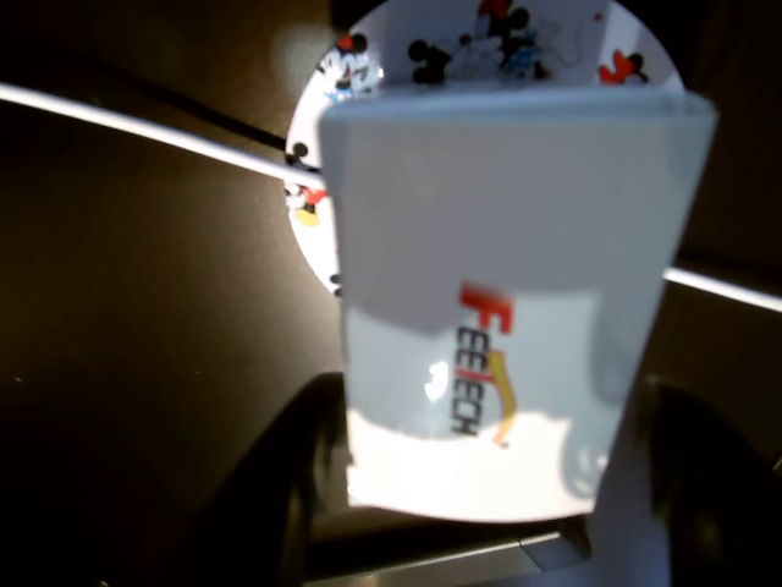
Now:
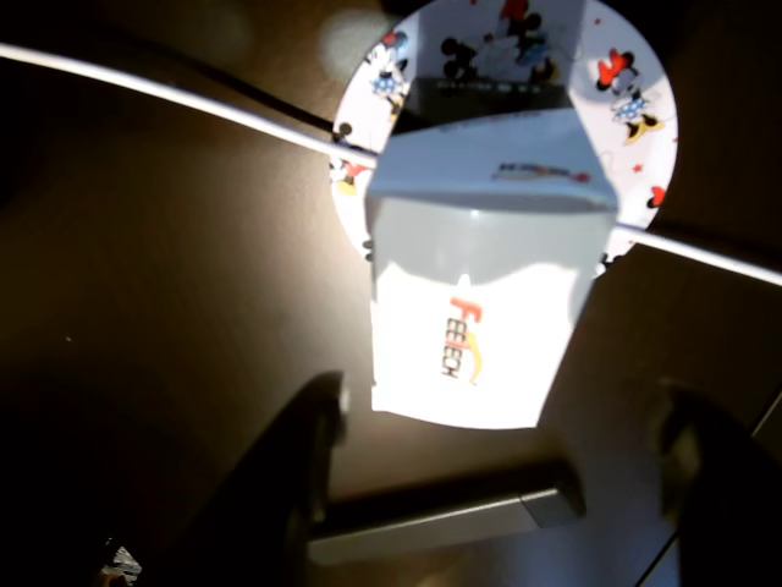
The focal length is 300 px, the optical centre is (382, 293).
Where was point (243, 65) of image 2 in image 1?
[176, 76]
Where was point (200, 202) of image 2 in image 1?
[142, 234]
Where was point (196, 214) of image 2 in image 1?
[138, 247]
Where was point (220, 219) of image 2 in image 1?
[166, 252]
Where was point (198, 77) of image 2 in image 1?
[125, 93]
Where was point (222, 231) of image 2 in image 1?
[171, 265]
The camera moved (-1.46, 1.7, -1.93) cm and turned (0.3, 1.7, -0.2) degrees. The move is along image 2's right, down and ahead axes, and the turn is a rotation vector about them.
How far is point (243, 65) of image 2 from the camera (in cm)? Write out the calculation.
In image 1: (176, 76)
Lens distortion: small
With the camera's turn undone = (176, 76) rotated by (-0.3, -1.7, 0.2) degrees = (164, 73)
Shift in x = 164 - 243 = -79 px
Pixels from centre = 164 - 382 = -218 px
Depth = (focal length · move right - pixels from centre · move ahead) / shift = (300 · (-1.46) - (-218) · (-1.93)) / (-79) = (-438 - 420.74) / (-79) = -858.74 / (-79) = 10.9 cm
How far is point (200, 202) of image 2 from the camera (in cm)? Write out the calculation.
In image 1: (142, 234)
Lens distortion: small
With the camera's turn undone = (142, 234) rotated by (-0.3, -1.7, 0.2) degrees = (128, 233)
Shift in x = 128 - 200 = -72 px
Pixels from centre = 128 - 382 = -254 px
Depth = (focal length · move right - pixels from centre · move ahead) / shift = (300 · (-1.46) - (-254) · (-1.93)) / (-72) = (-438 - 490.22) / (-72) = -928.22 / (-72) = 12.9 cm
